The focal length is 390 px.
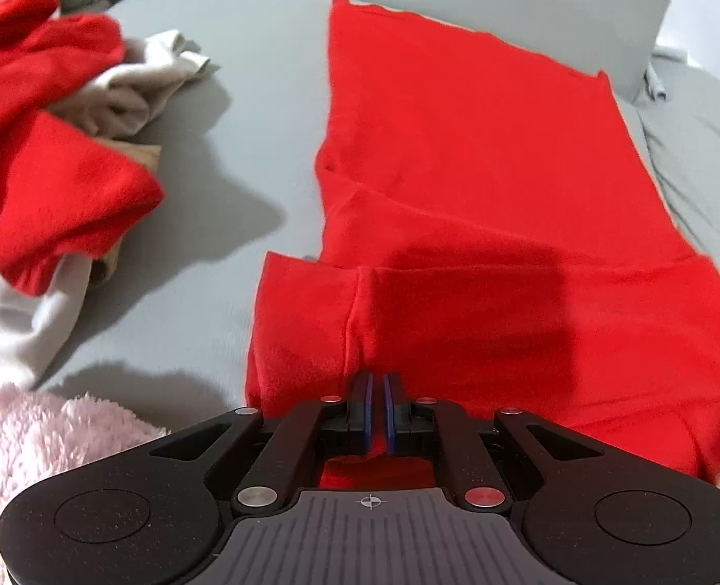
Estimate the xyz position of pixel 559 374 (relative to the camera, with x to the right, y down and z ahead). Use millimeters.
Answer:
(96, 40, 166)

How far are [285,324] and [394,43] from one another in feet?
1.142

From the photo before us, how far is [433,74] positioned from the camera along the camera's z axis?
13.11 inches

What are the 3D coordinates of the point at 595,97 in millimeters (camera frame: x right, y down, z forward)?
(307, -260, 391)

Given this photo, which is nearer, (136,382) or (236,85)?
(136,382)

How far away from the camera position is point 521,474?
7.0cm

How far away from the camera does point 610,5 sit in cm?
38.0

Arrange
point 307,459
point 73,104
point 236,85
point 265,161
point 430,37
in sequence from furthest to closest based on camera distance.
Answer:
point 430,37 > point 236,85 > point 265,161 > point 73,104 > point 307,459

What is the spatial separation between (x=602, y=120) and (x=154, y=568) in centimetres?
52.7

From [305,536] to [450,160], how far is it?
26.7 cm

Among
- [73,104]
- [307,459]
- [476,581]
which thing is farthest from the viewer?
[73,104]

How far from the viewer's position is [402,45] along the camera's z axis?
350mm

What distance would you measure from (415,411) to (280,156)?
0.194 meters

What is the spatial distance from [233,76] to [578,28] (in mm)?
518

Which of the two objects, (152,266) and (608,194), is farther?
(608,194)

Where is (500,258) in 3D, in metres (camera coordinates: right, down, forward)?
(0.075, -0.018, 0.196)

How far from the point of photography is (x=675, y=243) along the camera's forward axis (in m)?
0.285

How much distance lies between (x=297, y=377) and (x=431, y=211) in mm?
141

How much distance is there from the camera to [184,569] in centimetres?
4.1

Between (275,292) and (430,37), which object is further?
(430,37)

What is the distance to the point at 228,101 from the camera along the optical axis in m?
0.264

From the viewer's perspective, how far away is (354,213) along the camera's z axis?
7.80 inches

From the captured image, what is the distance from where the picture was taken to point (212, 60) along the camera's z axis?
0.295 metres
